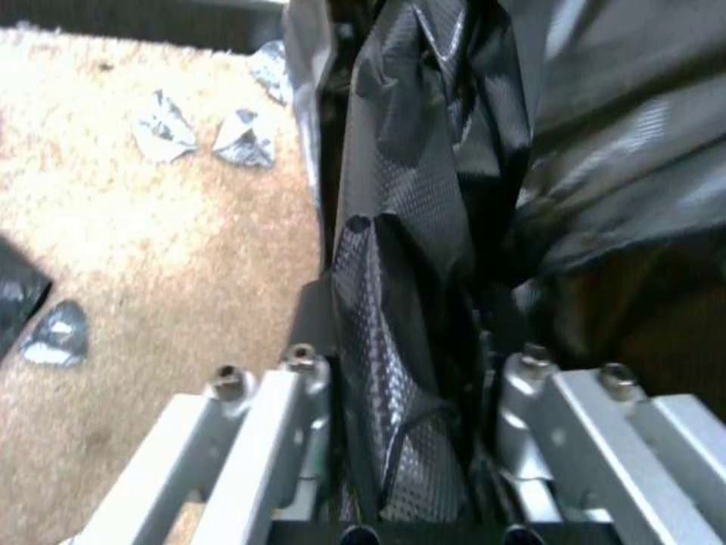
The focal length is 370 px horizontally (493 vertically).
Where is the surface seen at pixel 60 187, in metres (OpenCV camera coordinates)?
(-0.271, -0.058, 0.325)

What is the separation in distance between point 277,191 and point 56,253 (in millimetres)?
190

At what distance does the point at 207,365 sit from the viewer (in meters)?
0.312

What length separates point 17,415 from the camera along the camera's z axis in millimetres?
269

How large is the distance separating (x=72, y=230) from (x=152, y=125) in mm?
101

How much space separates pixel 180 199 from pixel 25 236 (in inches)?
4.78

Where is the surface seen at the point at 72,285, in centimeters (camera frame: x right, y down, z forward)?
(-24.2, 0.7, 30.4)

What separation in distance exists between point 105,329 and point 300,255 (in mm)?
168

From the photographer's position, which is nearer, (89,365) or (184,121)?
(89,365)

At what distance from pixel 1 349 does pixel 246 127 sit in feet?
0.794

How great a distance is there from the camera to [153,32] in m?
0.381

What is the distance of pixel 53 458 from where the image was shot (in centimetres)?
26.7

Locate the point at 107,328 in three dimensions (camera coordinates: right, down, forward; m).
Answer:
(-0.211, 0.033, 0.301)

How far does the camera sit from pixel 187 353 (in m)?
0.311

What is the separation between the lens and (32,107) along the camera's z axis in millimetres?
340

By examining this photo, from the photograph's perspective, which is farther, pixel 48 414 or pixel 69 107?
pixel 69 107

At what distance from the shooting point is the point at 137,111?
360 millimetres

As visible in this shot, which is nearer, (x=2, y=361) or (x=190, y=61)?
(x=2, y=361)

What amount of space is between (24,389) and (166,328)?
0.099 metres

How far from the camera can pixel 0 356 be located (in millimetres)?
272

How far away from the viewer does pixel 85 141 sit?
342mm
